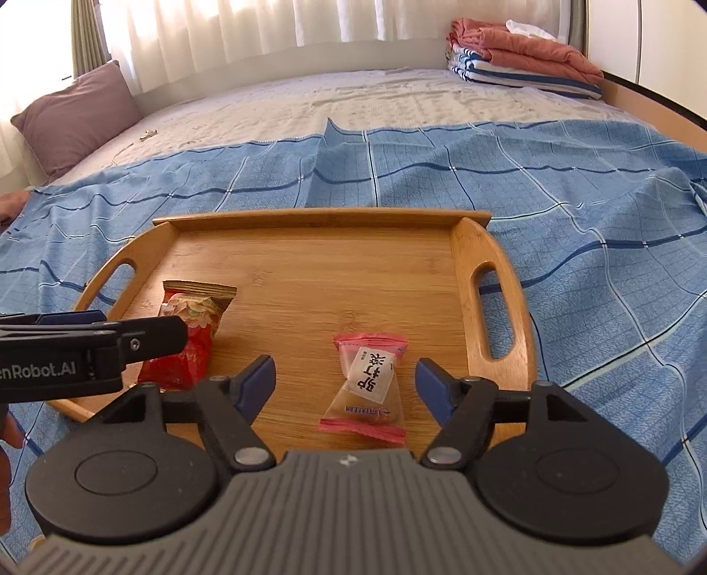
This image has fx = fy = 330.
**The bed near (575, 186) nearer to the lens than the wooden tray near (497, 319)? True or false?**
false

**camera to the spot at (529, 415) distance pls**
2.7 in

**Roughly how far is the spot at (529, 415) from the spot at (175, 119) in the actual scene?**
52.4 in

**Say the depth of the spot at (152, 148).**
28.9 in

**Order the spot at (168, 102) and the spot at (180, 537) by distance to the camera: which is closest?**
the spot at (180, 537)

